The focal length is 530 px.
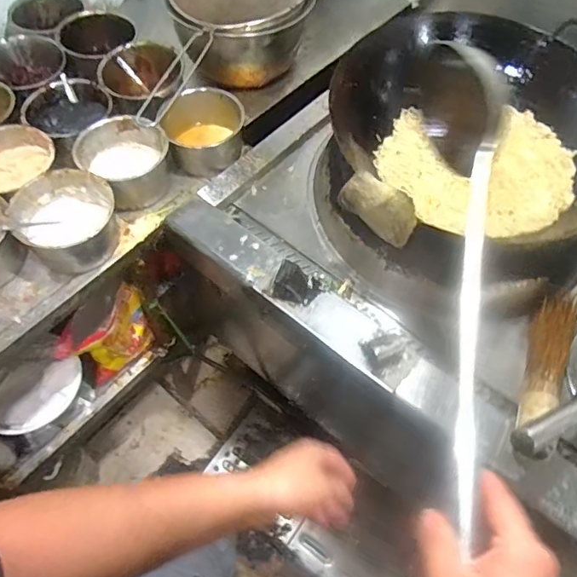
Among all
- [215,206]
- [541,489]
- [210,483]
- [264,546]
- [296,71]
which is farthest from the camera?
[264,546]

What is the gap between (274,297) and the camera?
83.8cm

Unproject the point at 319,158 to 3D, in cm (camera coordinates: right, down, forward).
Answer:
(6.2, -26.0, 104.9)

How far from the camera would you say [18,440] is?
1.080m

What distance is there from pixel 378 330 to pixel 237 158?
0.430 metres

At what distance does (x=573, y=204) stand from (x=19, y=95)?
1000mm

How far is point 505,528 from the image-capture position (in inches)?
12.88

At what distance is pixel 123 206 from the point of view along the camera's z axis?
90.6 cm

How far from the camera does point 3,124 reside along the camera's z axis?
0.895 metres

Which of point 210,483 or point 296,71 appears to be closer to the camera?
point 210,483

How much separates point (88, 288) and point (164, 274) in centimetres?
27.1

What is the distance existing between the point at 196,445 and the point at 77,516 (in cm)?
114.3

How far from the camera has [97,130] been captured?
918 millimetres

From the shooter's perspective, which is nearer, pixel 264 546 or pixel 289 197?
pixel 289 197

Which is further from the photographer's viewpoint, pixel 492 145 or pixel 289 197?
pixel 289 197

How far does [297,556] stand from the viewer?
1365 mm

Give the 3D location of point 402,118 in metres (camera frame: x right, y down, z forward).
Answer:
(0.219, -0.326, 1.004)

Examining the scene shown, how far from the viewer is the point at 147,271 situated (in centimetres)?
105.6

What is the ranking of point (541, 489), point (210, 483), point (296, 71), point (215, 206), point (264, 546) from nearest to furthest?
point (210, 483), point (541, 489), point (215, 206), point (296, 71), point (264, 546)

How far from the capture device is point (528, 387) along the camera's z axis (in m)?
0.744

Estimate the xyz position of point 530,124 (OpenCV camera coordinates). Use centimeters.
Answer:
(45.0, -30.6, 96.8)

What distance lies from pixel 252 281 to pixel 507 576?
609mm

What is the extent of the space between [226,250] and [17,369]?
1.884 feet
